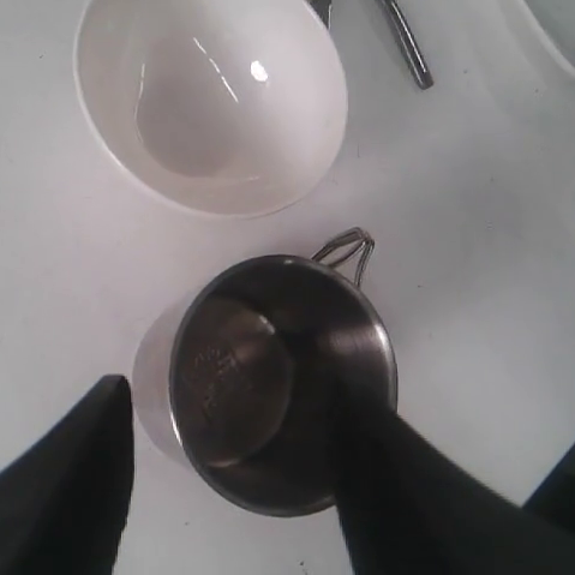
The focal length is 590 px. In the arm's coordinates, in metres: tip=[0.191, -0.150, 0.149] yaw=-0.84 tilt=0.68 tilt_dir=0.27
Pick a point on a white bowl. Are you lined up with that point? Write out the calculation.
White bowl: at (216, 100)
Spot straight below the gripper: (162, 414)
Gap right in the picture: about 0.040 m
Gap up in the picture: about 0.143 m
Picture right, in the arm's axes = (cos(yaw), sin(yaw)) = (cos(-0.84), sin(-0.84)) = (0.667, -0.745)
Picture up, in the arm's axes = (-sin(yaw), cos(yaw)) = (0.745, 0.667)
Move = gap right * picture right + gap up * picture up = 0.040 * (0.667, -0.745) + 0.143 * (0.745, 0.667) = (0.133, 0.066) m
Goal = tip + move = (0.191, -0.150) + (0.133, 0.066) = (0.324, -0.084) m
Length of the move = sqrt(0.133^2 + 0.066^2) = 0.148 m
Lined up (within 0.02 m)? 0.148 >= 0.02, so no
